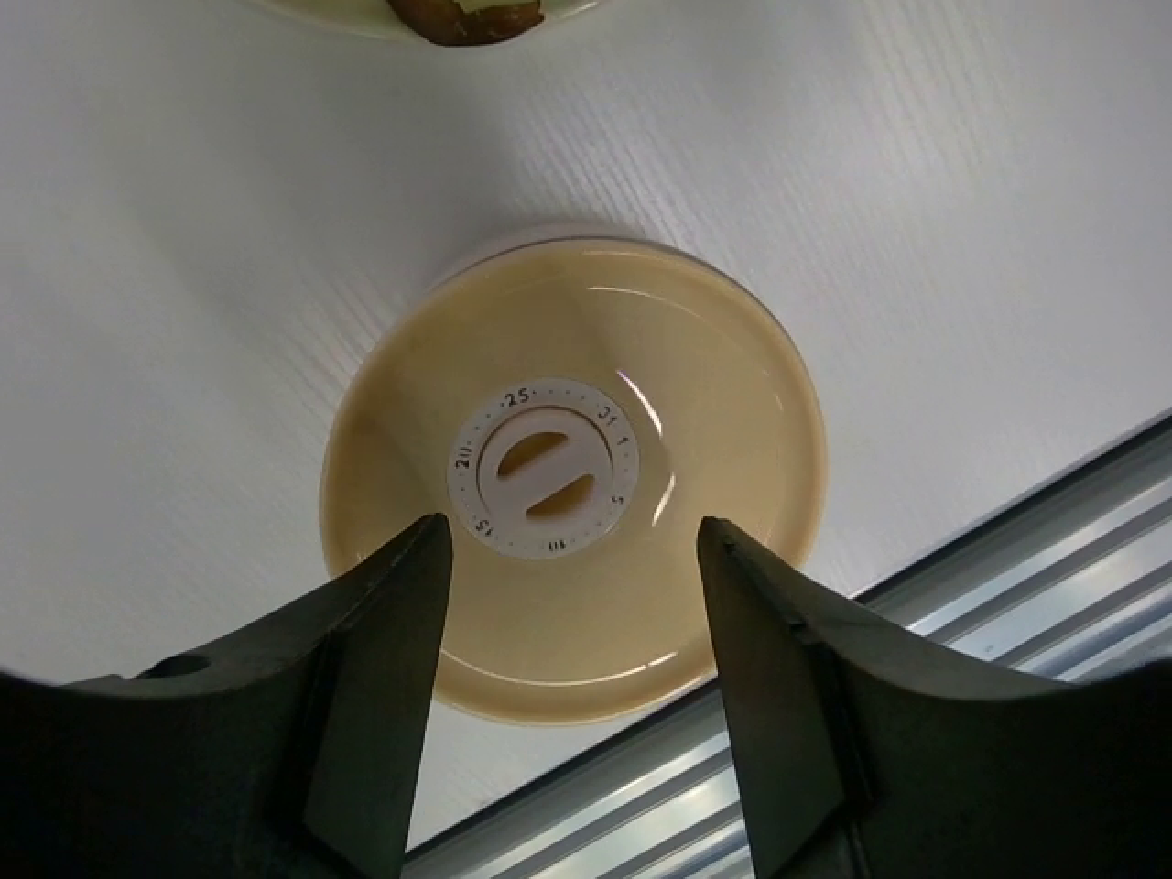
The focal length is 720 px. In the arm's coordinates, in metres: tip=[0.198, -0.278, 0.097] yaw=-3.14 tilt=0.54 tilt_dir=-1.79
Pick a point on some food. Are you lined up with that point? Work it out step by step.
Food: pixel (436, 28)
Spot straight below the gripper: (572, 511)
Error right in the image ≈ -0.029 m
Error up in the image ≈ 0.106 m
Image right, in the arm's axes = (cos(yaw), sin(yaw)) = (cos(-3.14), sin(-3.14)) = (-1.000, -0.002)
Image up, in the arm's axes = (-sin(yaw), cos(yaw)) = (0.002, -1.000)
Move = error right × image right + error up × image up = -0.029 × (-1.000, -0.002) + 0.106 × (0.002, -1.000) = (0.029, -0.106) m
Goal = tip + move = (0.198, -0.278) + (0.029, -0.106) = (0.227, -0.384) m
Length of the move = √(0.029² + (-0.106)²) = 0.110 m
Lined up (within 0.02 m)? 0.110 ≥ 0.02, so no
